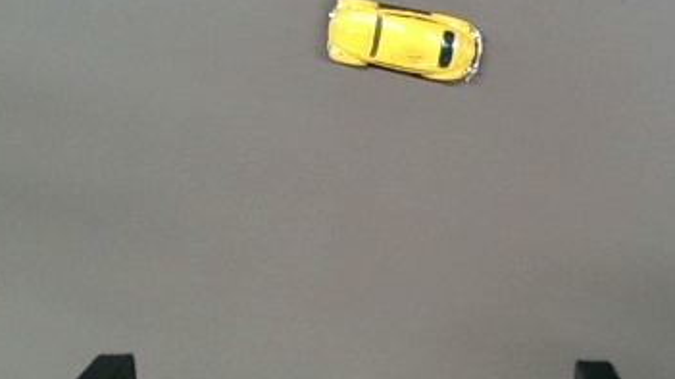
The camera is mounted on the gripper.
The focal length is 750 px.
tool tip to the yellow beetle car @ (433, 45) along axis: 35.4 cm
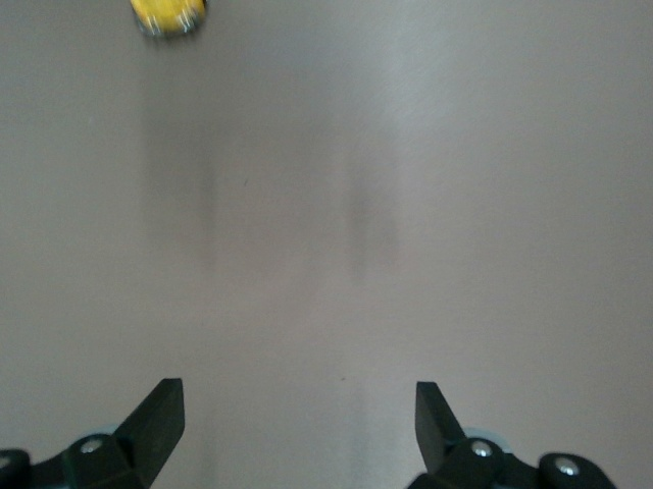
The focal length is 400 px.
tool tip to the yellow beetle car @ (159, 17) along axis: 11.5 cm
